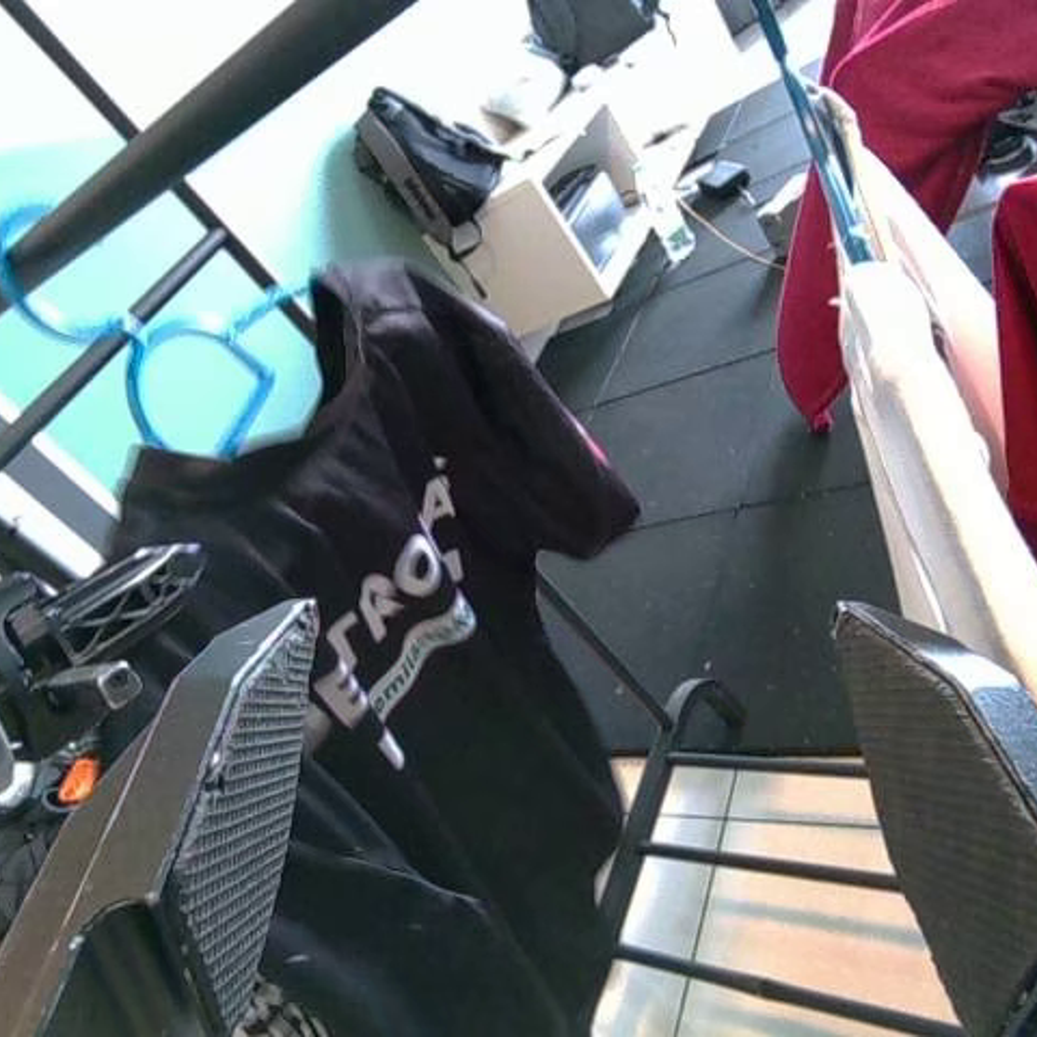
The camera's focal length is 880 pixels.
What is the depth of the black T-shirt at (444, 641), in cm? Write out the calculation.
Physical size ≈ 29.6 cm
Edge pixels: (330, 770), (606, 460)
Size in the image = sqrt((606 - 330)^2 + (770 - 460)^2) = 415 px
Depth = focal length * physical size / size in the image = 880 * 29.6 / 415 = 62.8 cm
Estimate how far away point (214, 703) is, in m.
0.08
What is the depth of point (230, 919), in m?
0.08
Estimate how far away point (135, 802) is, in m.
0.07
